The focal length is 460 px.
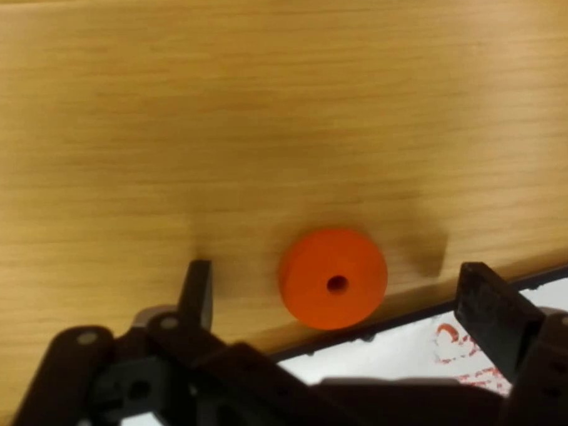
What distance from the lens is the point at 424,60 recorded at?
147mm

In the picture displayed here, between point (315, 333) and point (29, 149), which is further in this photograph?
point (315, 333)

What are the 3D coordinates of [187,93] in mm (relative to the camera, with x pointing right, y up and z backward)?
(-30, 37, -139)

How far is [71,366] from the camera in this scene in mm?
94

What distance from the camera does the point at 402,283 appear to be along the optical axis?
0.175 metres

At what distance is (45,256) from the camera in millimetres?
150

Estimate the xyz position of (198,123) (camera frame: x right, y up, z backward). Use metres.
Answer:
(-0.027, 0.028, -0.142)

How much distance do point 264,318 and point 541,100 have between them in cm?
12.0

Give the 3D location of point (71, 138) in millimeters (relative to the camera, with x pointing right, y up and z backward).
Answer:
(-66, 23, -138)

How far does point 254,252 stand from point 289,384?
77 mm

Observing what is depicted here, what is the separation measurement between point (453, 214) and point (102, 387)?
12.7 cm

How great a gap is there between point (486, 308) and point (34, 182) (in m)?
0.146

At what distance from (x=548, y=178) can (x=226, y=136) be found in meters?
0.114

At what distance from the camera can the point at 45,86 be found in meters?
0.131

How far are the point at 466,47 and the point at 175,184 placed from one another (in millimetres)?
101

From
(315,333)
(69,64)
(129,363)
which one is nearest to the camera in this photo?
(129,363)

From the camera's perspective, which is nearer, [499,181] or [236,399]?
[236,399]

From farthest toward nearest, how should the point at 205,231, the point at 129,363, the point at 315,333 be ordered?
the point at 315,333 > the point at 205,231 > the point at 129,363

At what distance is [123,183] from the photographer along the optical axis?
0.145 m

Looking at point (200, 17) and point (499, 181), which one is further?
point (499, 181)

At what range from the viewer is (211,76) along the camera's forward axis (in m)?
0.138

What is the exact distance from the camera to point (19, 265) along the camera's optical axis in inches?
5.89

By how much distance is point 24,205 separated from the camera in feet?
0.469
